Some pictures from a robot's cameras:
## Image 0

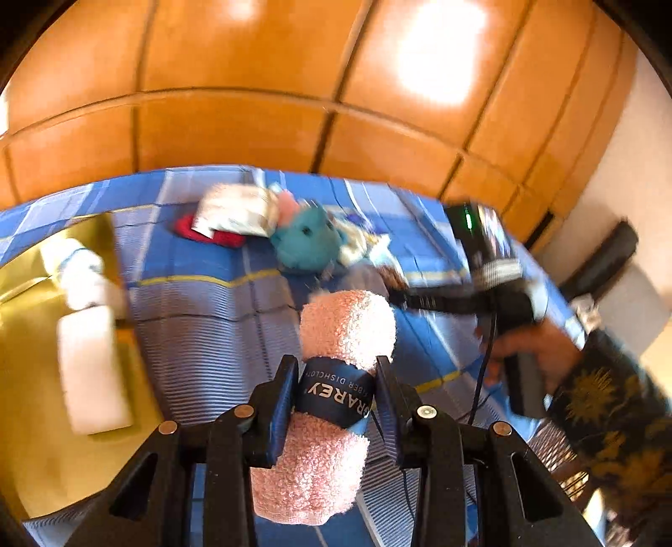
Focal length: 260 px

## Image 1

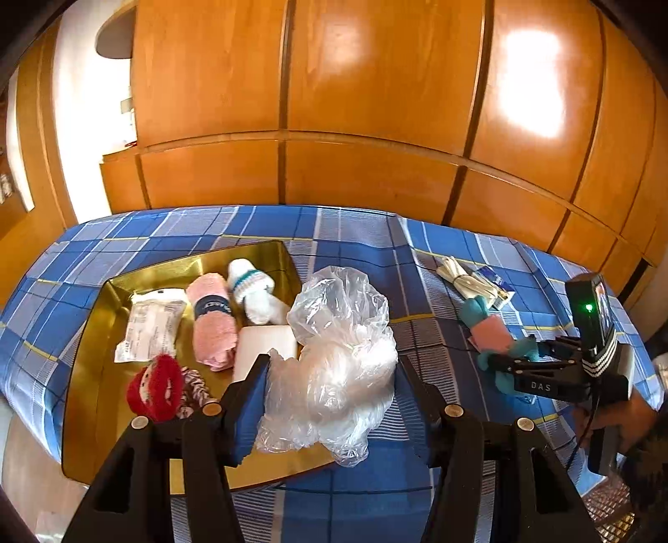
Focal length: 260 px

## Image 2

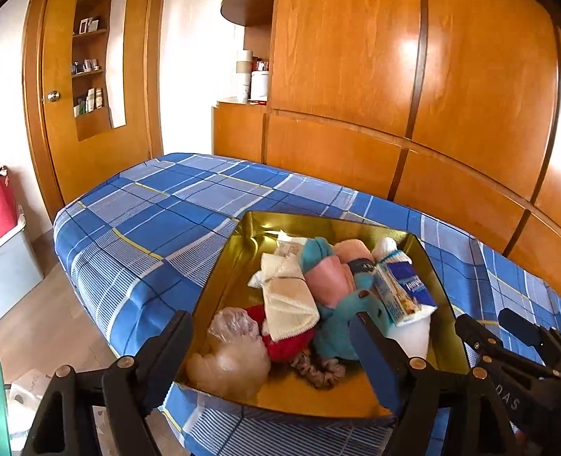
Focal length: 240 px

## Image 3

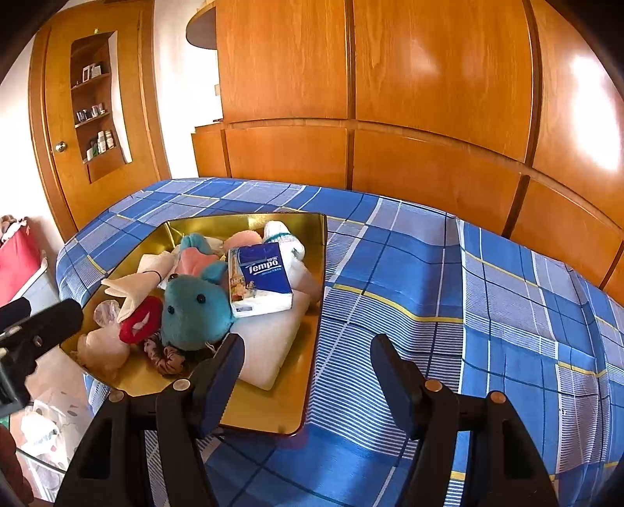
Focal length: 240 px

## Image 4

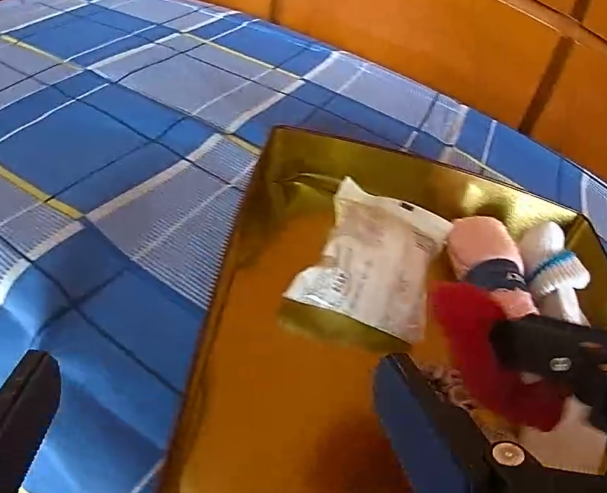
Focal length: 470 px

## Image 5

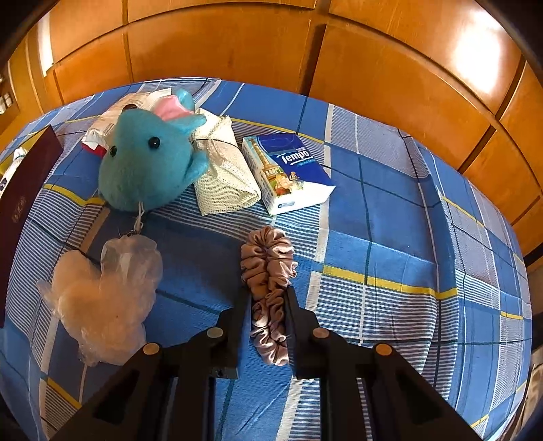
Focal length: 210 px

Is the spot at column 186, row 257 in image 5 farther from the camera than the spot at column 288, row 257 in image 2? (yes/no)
no
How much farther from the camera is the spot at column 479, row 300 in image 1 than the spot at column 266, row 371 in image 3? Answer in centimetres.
12.4 centimetres
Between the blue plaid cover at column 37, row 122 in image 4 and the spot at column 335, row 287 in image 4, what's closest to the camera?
the spot at column 335, row 287 in image 4
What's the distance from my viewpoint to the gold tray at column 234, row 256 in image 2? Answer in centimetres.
32.0 centimetres
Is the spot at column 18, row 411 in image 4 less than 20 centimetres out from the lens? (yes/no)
yes
